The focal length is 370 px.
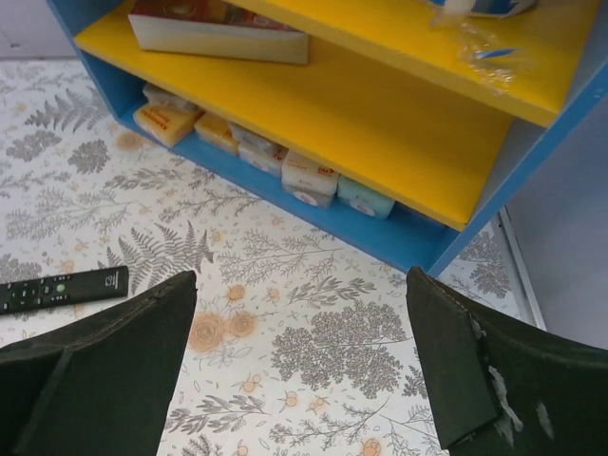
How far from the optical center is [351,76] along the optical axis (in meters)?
0.417

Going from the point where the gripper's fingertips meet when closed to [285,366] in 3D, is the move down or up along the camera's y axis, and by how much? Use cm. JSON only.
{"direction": "down", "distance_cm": 12.8}

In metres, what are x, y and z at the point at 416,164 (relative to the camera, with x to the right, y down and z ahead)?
(0.109, -0.065, 0.361)

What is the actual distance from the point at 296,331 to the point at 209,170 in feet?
0.838

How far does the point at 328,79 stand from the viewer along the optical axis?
16.28 inches

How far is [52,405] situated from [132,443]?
1.49 inches

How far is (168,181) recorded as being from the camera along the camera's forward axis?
0.516 metres

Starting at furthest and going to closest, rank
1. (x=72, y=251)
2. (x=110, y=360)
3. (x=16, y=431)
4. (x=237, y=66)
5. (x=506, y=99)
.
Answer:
(x=72, y=251)
(x=237, y=66)
(x=506, y=99)
(x=110, y=360)
(x=16, y=431)

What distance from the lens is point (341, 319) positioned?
434 mm

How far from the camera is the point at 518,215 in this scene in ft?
1.708

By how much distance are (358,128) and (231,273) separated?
22.5 cm

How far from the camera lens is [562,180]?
17.24 inches

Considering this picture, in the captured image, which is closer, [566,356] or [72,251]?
[566,356]

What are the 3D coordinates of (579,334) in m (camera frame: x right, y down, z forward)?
(0.305, 0.114, 0.408)

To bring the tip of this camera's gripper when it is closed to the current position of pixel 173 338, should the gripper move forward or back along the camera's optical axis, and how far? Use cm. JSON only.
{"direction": "back", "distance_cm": 2.6}

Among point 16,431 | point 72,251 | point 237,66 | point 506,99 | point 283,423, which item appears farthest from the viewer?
point 72,251

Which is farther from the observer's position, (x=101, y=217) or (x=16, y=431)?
(x=101, y=217)

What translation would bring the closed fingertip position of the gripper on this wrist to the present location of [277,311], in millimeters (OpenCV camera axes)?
(-30, 73, 287)

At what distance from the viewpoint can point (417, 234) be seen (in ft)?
1.547

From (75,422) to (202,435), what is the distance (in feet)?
1.154

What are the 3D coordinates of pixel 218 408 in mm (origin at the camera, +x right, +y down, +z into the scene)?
(-89, 184, 387)

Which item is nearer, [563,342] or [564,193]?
[563,342]

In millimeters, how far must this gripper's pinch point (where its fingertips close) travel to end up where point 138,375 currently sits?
69

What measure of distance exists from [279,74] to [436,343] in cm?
37.2

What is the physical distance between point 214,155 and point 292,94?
17.1 centimetres

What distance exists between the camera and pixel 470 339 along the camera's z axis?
3.62 inches

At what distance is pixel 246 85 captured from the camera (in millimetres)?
406
